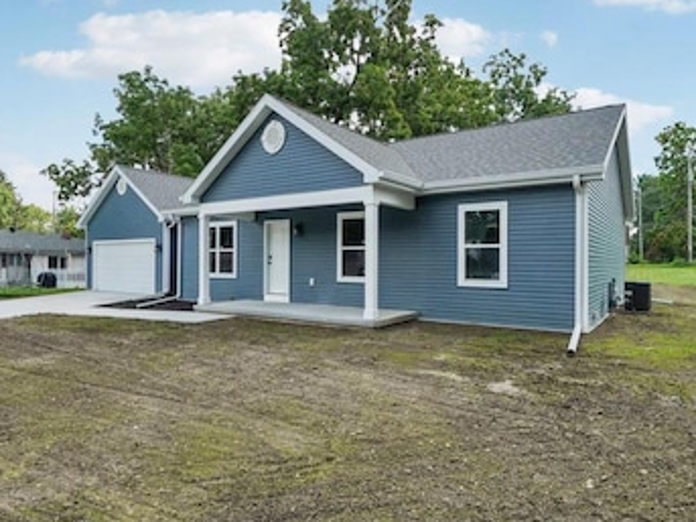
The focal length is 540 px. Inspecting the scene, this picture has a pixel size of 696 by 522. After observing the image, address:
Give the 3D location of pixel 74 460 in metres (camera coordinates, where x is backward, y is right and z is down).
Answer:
(-4.11, -2.04, 1.48)

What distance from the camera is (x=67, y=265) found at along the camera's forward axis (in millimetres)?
32494

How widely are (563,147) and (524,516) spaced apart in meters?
8.63

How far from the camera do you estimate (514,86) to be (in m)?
33.9

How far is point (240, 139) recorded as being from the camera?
1226cm

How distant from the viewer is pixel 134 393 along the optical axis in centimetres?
608

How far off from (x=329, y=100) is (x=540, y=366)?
19874mm

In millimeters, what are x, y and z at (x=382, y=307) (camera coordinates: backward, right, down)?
(-11690, 756, 998)

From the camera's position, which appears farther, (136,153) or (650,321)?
(136,153)

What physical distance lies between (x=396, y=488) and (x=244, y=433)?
167 cm

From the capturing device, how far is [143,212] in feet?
63.1

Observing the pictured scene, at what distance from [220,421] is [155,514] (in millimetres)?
1805

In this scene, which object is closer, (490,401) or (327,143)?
(490,401)

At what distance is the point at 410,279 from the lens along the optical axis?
11282 mm

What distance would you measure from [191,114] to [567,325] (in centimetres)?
2769

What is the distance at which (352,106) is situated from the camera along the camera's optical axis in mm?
24742

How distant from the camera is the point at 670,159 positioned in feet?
146

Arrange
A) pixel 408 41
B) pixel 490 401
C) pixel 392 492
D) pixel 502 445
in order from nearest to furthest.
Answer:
pixel 392 492 < pixel 502 445 < pixel 490 401 < pixel 408 41

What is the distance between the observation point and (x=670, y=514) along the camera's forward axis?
3.13 m

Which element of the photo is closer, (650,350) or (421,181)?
(650,350)

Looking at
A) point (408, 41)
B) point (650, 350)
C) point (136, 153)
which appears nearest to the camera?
point (650, 350)

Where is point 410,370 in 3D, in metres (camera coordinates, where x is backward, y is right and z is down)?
(-6.90, 0.81, 1.39)

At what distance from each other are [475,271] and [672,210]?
1686 inches
